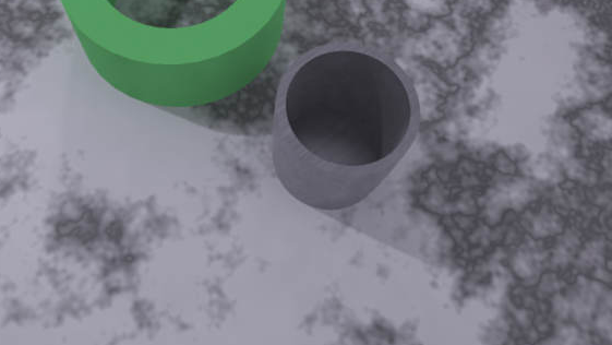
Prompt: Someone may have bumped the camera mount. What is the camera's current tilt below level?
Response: 71°

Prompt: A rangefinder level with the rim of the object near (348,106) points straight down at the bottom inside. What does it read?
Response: 5.9 centimeters

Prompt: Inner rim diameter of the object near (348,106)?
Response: 5.2 centimeters

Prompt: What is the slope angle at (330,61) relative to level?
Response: 90°

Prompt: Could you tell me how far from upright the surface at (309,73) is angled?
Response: 1°

